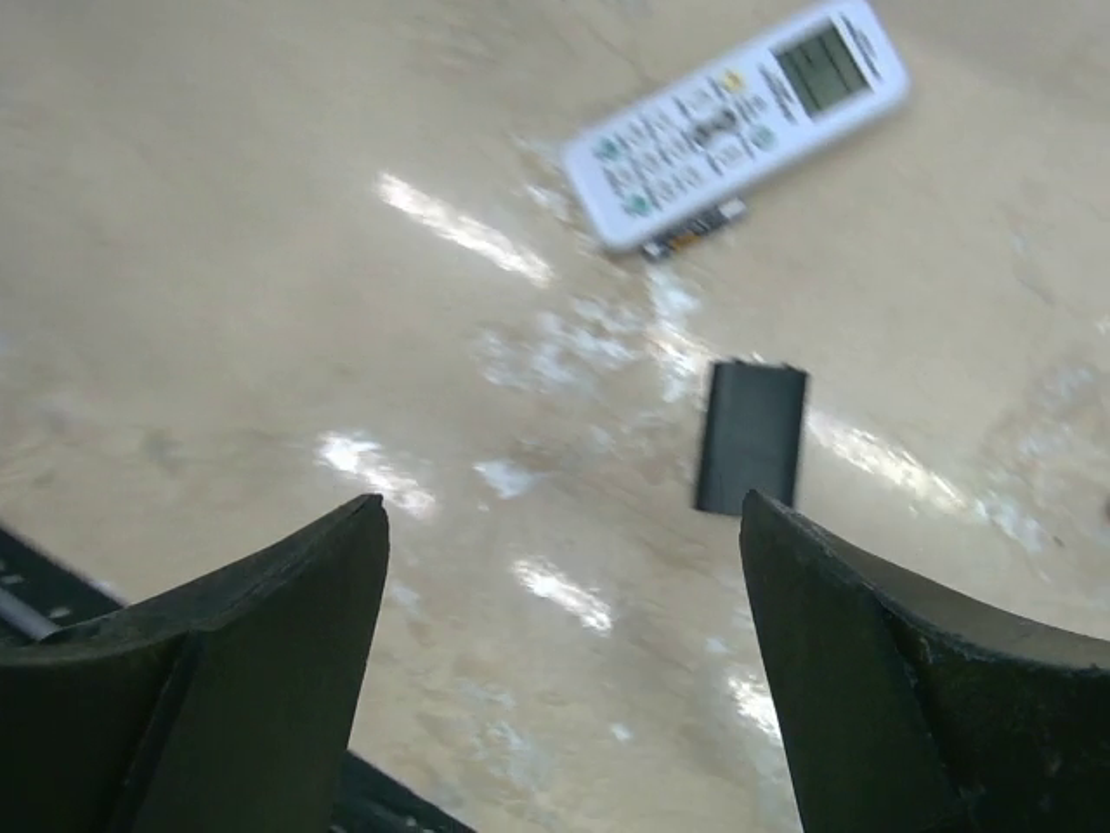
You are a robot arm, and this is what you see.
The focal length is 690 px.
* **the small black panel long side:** 56 mm
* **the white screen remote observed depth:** 259 mm
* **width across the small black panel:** 39 mm
